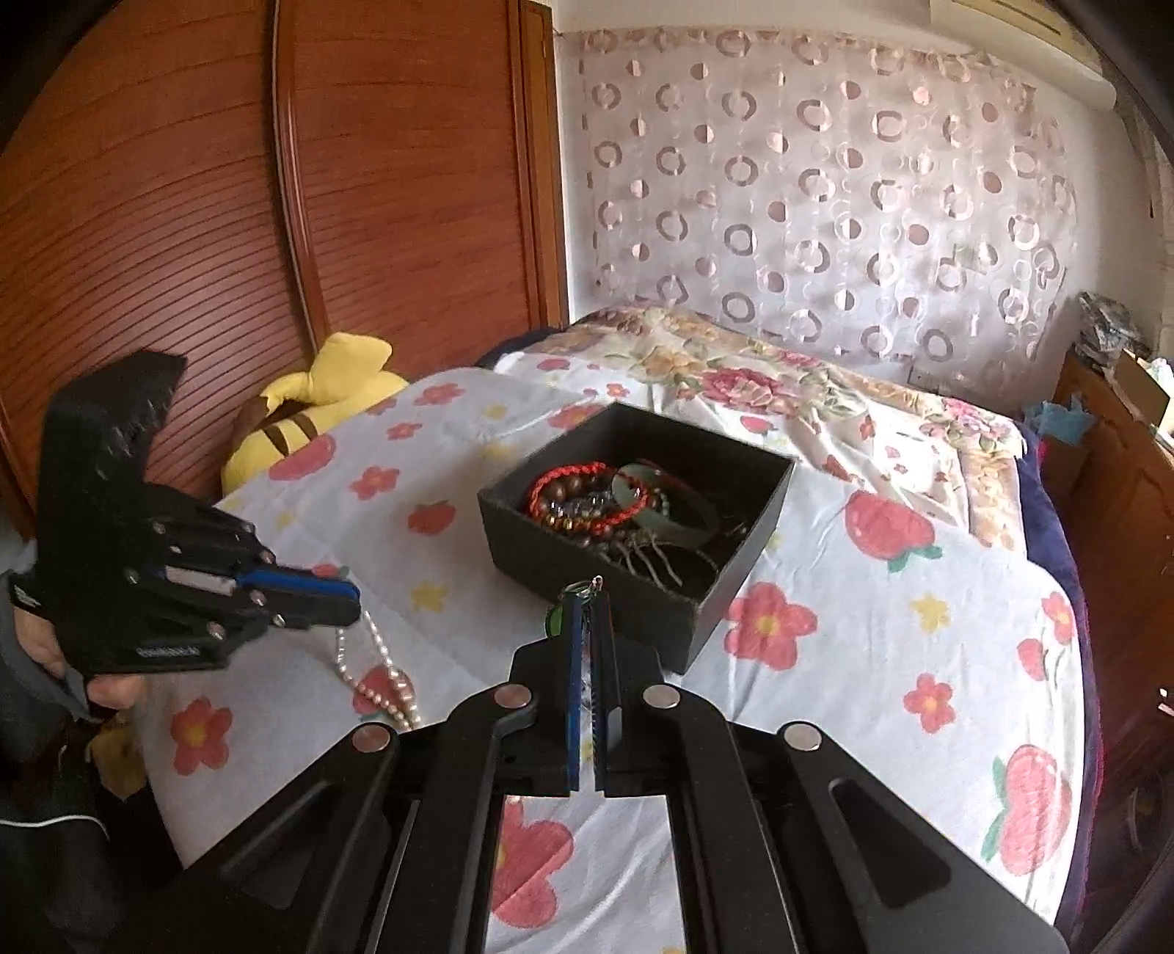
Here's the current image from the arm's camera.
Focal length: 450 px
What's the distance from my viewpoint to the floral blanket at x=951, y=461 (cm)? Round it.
77 cm.

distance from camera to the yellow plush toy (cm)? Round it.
65 cm.

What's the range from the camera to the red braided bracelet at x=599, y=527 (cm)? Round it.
24 cm.

